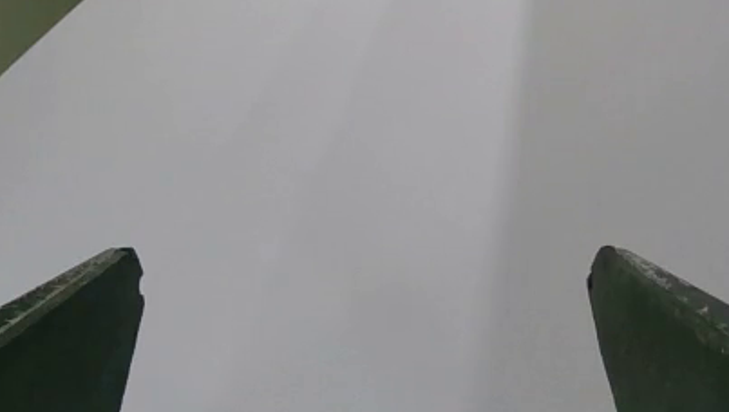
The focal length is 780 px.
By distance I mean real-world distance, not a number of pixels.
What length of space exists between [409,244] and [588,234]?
7.51 inches

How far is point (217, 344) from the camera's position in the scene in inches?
37.53

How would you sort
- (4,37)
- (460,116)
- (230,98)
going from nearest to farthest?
1. (460,116)
2. (230,98)
3. (4,37)

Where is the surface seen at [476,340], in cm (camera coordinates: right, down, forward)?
(12.2, 14.5, 84.9)

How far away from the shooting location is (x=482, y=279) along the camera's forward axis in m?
0.838

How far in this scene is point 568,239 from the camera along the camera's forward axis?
2.631 ft

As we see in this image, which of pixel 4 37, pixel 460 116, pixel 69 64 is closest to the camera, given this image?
pixel 460 116

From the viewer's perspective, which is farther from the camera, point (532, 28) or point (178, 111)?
point (178, 111)

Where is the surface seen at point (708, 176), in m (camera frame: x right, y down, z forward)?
(0.334, -0.030, 0.751)

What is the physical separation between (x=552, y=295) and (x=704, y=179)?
0.190m

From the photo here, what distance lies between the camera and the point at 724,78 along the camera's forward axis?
734mm

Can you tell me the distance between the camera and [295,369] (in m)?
0.925

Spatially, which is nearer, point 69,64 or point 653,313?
point 653,313

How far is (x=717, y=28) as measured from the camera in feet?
2.394

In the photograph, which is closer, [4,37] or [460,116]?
[460,116]

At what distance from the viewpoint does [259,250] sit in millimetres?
918

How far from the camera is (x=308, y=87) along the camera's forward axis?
0.873m

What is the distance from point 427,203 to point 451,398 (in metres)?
0.218

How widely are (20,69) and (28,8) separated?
1324 millimetres

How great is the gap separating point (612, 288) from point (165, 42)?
2.830ft

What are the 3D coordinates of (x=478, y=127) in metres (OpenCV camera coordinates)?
(0.120, -0.083, 0.816)

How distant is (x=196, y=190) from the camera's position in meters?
0.937

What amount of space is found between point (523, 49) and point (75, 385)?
2.392 ft
